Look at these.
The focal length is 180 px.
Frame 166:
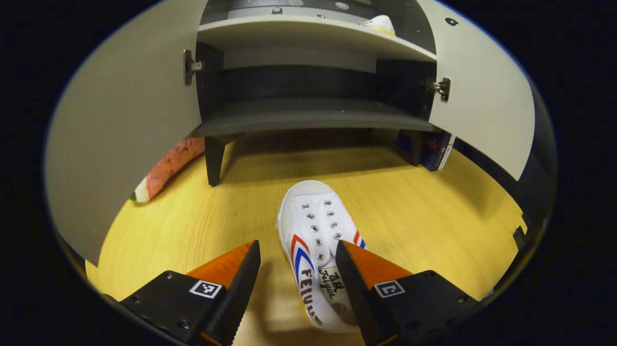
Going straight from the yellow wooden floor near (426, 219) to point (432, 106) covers twenty-six centimetres.
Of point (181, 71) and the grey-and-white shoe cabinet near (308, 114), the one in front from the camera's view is point (181, 71).
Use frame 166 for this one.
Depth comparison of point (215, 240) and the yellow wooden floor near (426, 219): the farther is the yellow wooden floor near (426, 219).
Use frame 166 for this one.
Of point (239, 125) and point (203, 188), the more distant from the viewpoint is point (203, 188).
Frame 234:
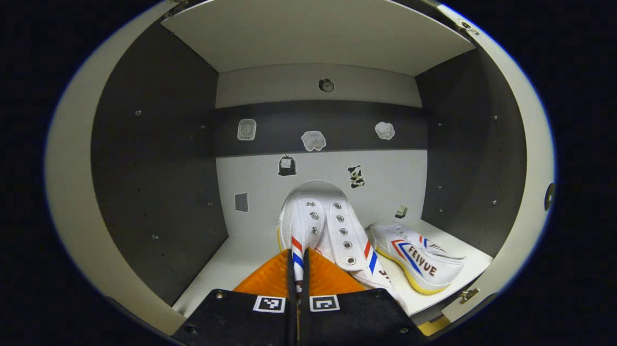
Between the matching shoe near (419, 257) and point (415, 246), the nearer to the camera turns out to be the matching shoe near (419, 257).
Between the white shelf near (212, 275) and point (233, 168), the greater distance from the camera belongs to point (233, 168).
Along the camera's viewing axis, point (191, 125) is twenty-two centimetres out.
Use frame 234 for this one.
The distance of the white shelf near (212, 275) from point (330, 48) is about fifty centimetres.
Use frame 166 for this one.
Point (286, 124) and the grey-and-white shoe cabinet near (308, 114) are five centimetres apart.
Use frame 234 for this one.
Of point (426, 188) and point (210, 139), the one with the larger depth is point (426, 188).
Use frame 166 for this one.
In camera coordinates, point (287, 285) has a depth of fifteen centimetres.
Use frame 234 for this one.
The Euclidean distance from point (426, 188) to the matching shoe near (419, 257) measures twenty-five centimetres.
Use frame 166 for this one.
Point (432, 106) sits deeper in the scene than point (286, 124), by four centimetres.
